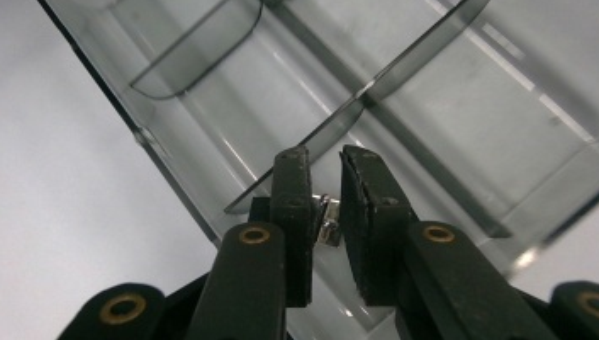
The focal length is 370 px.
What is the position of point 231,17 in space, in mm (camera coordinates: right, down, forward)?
(-25, -57, 136)

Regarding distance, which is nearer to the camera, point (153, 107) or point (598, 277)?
point (598, 277)

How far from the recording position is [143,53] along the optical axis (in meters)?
0.160

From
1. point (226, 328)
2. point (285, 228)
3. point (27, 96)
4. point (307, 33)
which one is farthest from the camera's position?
point (27, 96)

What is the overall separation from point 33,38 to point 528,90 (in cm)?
21.9

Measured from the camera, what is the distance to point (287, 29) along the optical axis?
0.485 feet

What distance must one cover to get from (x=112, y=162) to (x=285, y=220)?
0.385 ft

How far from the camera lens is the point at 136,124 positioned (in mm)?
107

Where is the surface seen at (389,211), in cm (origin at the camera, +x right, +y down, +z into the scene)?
(1.7, 0.8, 7.0)

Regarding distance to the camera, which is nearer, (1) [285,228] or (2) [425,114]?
(1) [285,228]

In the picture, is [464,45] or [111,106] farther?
[111,106]

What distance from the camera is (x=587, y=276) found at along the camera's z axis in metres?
0.117

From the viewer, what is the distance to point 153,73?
0.132 m

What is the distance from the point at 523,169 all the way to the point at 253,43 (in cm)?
11.1

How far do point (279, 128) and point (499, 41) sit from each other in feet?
0.285

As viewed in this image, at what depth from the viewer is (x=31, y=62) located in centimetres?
17.7

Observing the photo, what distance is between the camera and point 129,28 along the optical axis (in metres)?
0.164

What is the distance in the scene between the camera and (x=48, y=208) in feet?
0.532

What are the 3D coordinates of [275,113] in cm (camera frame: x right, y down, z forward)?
(-0.9, -2.2, 14.4)

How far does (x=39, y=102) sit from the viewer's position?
17.2 centimetres

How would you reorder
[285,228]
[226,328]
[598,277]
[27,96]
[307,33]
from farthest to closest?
[27,96] > [307,33] > [598,277] > [285,228] > [226,328]

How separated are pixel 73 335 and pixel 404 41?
0.439ft
